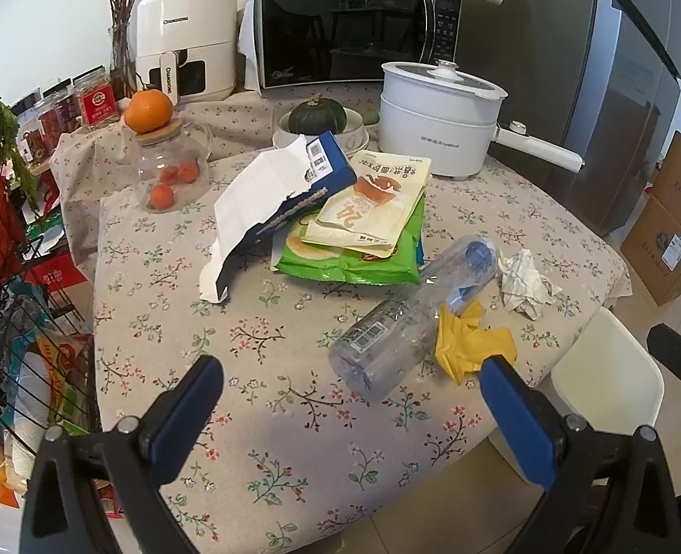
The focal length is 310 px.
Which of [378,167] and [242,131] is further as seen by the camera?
[242,131]

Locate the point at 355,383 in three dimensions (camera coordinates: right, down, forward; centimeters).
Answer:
(1.2, 8.5, 23.3)

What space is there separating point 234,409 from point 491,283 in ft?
1.03

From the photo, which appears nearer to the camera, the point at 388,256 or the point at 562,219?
the point at 388,256

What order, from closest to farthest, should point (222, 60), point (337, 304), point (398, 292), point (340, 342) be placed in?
1. point (340, 342)
2. point (398, 292)
3. point (337, 304)
4. point (222, 60)

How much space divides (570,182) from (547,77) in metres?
0.27

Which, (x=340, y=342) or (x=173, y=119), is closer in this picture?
(x=340, y=342)

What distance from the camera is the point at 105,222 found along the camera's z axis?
16.01 inches

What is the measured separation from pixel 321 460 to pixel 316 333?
0.407 ft

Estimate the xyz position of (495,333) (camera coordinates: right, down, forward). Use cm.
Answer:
(13.9, 5.1, 24.8)

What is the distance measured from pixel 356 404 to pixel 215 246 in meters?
0.26

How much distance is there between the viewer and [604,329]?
0.38 meters

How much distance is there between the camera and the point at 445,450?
0.714 feet

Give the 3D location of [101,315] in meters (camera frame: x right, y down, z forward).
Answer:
(-0.291, 0.048, 0.287)

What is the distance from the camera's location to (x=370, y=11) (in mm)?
440

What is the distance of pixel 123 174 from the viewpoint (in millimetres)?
521

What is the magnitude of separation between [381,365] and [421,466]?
0.313 feet

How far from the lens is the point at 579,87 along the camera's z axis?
417 mm

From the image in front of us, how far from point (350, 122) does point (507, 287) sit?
38.0 cm

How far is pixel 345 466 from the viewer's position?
0.684 ft

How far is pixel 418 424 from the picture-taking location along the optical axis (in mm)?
234

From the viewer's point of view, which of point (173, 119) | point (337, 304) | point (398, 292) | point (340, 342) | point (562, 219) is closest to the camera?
point (340, 342)

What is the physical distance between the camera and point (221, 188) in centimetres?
47.3
